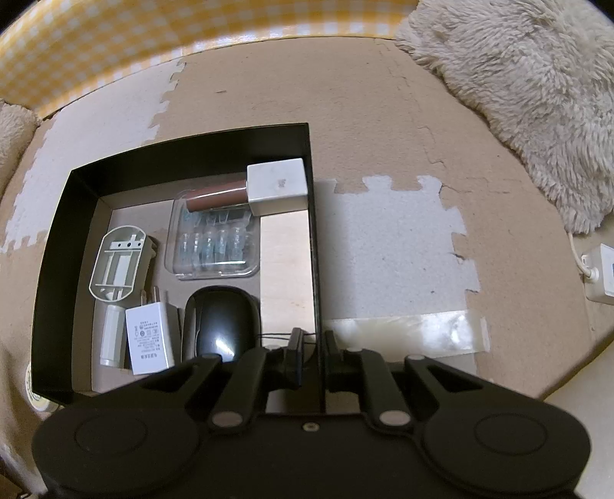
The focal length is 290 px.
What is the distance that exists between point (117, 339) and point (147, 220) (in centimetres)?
10.5

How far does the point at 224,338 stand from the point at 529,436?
15.2 cm

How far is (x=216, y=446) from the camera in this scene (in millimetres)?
46

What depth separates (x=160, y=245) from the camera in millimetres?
209

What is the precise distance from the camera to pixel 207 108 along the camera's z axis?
0.267m

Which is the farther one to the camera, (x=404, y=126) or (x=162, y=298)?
(x=404, y=126)

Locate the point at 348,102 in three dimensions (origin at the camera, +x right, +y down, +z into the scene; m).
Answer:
(0.036, -0.170, 0.261)

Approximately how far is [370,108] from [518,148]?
0.537 feet

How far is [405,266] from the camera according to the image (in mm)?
201

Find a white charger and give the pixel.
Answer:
(150,342)

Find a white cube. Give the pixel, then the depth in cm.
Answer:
(277,186), 18.1 cm

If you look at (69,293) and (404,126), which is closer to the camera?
(69,293)

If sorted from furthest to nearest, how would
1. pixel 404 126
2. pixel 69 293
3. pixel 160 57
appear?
pixel 160 57 > pixel 404 126 > pixel 69 293

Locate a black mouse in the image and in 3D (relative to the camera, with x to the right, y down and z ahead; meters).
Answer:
[221, 323], at (-0.054, 0.033, 0.160)

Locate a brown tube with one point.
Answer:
(217, 200)

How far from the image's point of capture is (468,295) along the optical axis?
0.192 metres

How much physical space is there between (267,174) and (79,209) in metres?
0.165

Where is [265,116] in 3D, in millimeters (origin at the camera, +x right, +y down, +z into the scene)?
(-48, -150, 256)

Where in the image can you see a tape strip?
(407, 334)

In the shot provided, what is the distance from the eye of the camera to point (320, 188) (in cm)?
22.4

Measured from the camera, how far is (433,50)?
0.249 m

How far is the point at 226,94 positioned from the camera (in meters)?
0.274

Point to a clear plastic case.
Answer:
(213, 242)
